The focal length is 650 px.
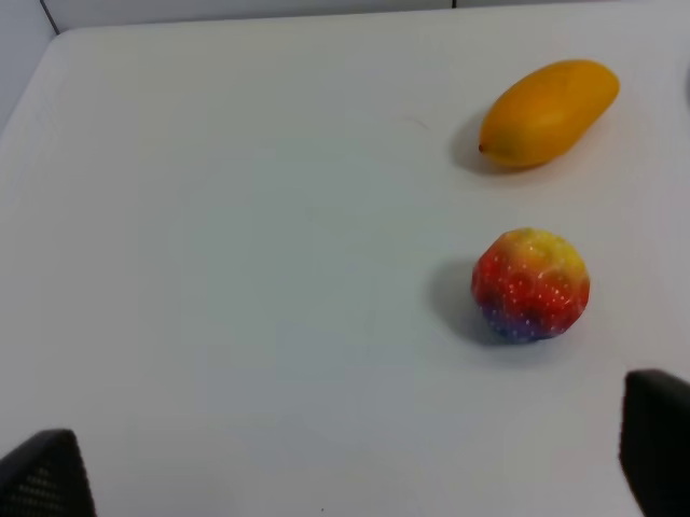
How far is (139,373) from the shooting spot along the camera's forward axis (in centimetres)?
42.4

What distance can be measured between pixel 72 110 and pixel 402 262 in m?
0.346

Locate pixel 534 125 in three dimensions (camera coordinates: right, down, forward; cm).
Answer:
(13.6, -9.2, 47.0)

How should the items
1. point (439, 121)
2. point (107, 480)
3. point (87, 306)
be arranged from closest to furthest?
point (107, 480)
point (87, 306)
point (439, 121)

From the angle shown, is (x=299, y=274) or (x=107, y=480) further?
(x=299, y=274)

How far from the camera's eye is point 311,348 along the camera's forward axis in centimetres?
42.9

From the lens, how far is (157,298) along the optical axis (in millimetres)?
461

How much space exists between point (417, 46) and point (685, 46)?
0.242m

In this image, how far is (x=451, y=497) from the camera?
36.4cm

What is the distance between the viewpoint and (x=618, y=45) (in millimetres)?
611

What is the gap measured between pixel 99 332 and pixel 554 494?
30.3 cm

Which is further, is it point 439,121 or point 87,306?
point 439,121

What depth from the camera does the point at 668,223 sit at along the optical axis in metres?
0.476

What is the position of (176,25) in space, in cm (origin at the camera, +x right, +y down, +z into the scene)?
(-17.3, -23.6, 68.2)

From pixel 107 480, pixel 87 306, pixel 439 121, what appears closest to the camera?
pixel 107 480

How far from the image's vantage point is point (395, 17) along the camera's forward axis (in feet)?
2.187

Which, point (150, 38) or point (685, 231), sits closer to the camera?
point (685, 231)

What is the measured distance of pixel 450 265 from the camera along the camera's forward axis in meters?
0.465

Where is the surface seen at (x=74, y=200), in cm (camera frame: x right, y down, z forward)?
(-21.5, -4.2, 52.7)

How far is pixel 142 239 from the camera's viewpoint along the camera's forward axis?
49.7 cm

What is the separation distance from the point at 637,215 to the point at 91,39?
0.546 meters

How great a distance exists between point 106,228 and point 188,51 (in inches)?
9.20
